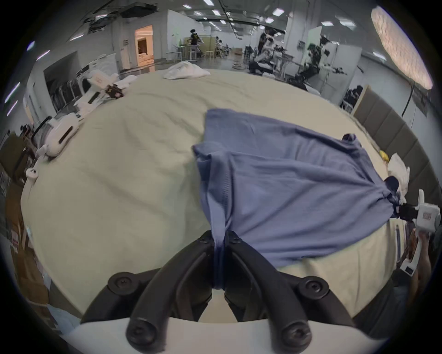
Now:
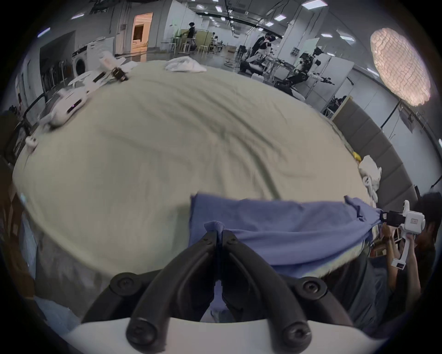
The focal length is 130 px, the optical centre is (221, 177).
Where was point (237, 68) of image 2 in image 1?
[246, 69]
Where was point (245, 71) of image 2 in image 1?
[255, 71]
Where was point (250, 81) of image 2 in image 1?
[259, 79]
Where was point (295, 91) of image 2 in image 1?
[309, 86]
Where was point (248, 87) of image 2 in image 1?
[257, 86]
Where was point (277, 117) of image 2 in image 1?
[298, 120]
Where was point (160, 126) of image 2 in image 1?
[145, 155]
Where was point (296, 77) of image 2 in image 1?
[307, 71]
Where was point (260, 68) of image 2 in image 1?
[269, 66]
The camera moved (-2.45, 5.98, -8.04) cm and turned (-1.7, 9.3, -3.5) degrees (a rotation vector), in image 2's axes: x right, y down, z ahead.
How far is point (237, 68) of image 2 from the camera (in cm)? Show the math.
In image 1: (246, 69)
Lens distortion: too large to triangulate
Depth by eye ≈ 316.6 cm
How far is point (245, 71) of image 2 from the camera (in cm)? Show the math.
In image 1: (255, 71)
Lens distortion: too large to triangulate
Depth by eye ≈ 287.9 cm
